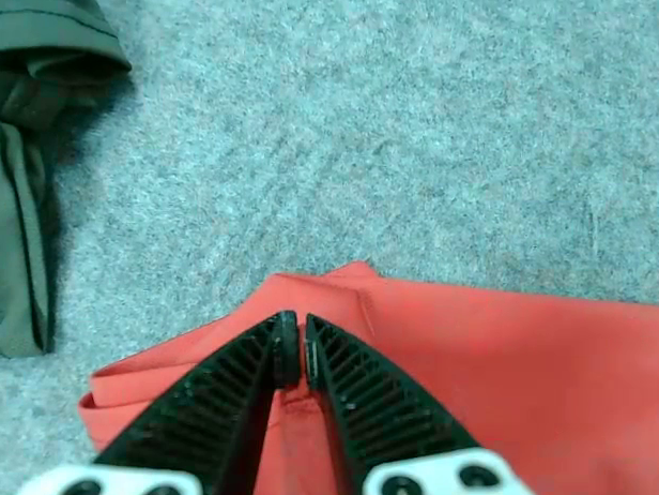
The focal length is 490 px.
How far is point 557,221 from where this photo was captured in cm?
20.3

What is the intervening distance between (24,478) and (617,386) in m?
0.210

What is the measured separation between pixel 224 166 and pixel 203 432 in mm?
126

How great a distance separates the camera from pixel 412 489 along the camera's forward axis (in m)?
0.074

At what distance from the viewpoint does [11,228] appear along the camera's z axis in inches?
6.37

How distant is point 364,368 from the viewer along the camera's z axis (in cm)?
10.8

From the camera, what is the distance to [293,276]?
0.586 ft

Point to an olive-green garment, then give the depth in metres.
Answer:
(31,102), 0.164 metres

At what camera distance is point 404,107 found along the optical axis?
0.205m

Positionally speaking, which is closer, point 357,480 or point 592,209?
point 357,480

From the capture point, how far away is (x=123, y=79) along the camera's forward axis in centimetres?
19.6

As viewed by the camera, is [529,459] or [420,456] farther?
[529,459]

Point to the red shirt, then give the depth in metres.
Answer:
(503, 381), 0.169 metres

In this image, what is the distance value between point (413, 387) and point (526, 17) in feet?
0.624

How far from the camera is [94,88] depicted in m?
0.186

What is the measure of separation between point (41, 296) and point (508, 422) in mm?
168

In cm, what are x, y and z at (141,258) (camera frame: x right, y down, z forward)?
(-7.2, 0.4, 18.5)

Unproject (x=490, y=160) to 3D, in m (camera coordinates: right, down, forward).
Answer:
(0.067, -0.036, 0.205)
